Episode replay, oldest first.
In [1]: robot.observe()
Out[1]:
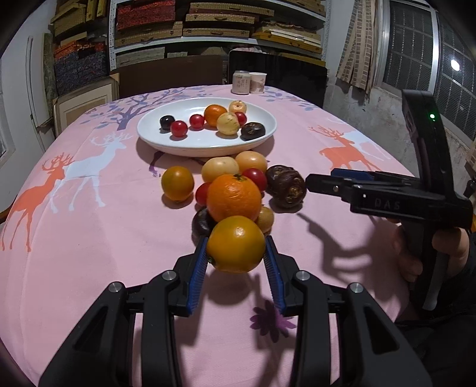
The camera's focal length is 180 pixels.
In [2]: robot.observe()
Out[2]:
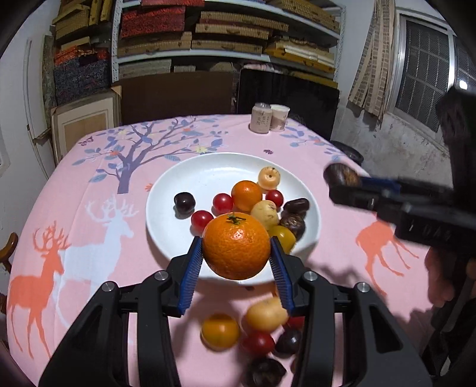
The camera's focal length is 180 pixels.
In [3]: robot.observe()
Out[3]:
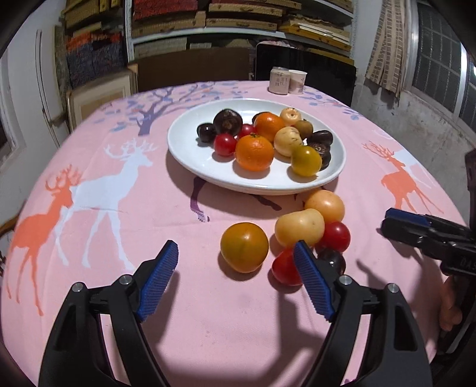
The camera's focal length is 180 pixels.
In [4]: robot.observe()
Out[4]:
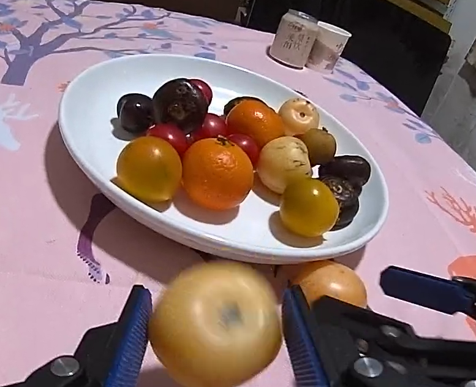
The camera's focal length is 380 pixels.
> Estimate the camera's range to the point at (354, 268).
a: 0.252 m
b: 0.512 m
a
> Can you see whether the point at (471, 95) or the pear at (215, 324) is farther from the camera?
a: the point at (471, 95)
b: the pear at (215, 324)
a
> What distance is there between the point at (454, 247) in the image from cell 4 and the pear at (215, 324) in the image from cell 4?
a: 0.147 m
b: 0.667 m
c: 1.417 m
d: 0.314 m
d
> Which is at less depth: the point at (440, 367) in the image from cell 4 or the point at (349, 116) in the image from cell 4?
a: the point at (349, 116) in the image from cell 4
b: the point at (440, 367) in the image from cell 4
b
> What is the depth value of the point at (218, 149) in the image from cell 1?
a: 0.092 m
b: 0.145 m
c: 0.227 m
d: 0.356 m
c
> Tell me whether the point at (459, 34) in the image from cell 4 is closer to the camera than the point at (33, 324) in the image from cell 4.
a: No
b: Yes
a
